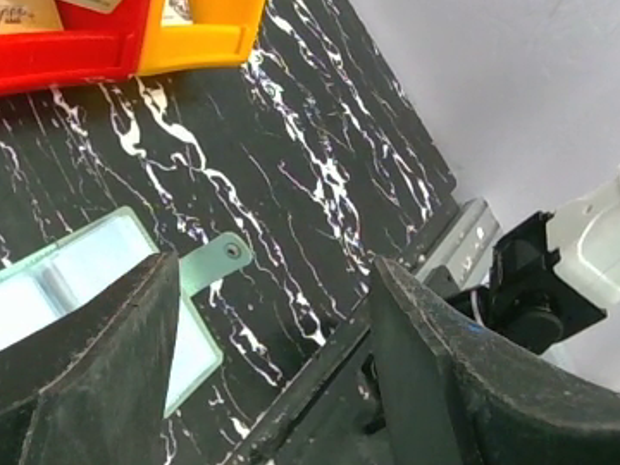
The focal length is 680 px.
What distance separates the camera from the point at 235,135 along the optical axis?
1.594ft

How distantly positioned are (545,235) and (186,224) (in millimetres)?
259

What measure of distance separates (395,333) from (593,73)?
0.67 metres

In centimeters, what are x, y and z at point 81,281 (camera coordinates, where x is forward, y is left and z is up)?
(32.2, 11.0, -2.3)

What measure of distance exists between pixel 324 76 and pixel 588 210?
0.28 metres

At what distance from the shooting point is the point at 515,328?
48.9cm

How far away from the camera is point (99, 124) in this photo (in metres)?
0.39

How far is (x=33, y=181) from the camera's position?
1.101 feet

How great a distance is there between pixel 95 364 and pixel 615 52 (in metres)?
0.72

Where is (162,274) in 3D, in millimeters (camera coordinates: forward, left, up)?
(129, 28, -8)

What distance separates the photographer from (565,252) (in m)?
0.47

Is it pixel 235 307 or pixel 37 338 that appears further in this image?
pixel 235 307

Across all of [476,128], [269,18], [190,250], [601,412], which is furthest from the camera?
[476,128]

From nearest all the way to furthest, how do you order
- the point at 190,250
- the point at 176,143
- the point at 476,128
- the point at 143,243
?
the point at 143,243
the point at 190,250
the point at 176,143
the point at 476,128

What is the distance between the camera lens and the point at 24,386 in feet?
0.25

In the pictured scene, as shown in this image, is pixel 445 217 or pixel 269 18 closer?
pixel 269 18

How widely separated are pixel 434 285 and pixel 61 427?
0.58 metres

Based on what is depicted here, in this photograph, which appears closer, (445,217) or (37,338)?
(37,338)

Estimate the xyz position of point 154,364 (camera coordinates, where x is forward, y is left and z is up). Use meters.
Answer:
(0.121, 0.028, -0.024)

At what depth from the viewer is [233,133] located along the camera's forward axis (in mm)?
487

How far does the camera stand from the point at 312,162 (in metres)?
0.56

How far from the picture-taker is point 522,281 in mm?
490

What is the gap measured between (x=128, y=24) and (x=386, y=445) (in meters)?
0.33
